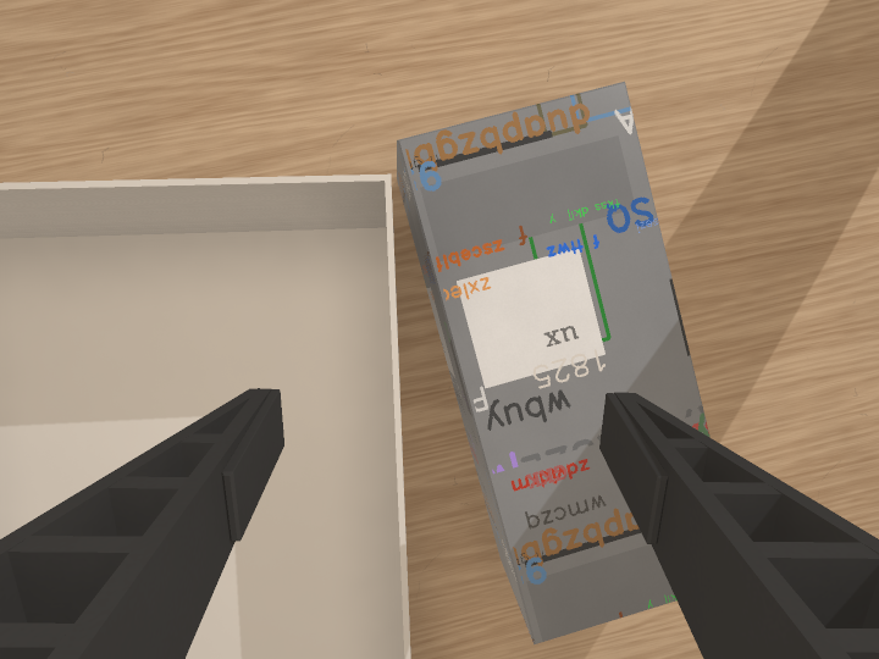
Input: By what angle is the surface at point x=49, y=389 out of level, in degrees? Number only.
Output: 0
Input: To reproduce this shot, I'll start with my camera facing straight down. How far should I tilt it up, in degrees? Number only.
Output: 5
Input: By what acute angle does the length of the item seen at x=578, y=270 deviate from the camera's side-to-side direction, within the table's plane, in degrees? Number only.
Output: 75
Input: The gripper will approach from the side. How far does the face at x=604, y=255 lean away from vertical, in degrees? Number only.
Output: 90
